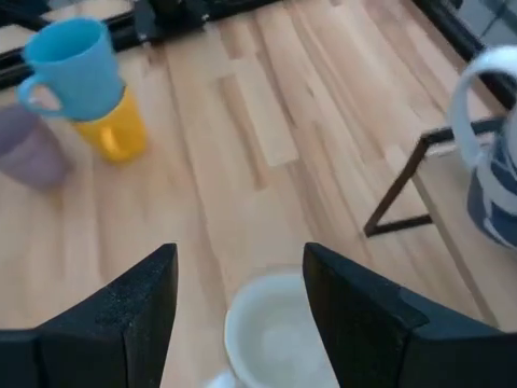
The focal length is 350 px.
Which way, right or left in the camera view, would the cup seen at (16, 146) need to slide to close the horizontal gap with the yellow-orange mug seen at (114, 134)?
right

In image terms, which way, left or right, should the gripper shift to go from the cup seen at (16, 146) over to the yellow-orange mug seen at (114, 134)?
right

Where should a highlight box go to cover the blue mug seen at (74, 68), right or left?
left

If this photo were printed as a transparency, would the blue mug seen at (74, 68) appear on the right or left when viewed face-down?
right

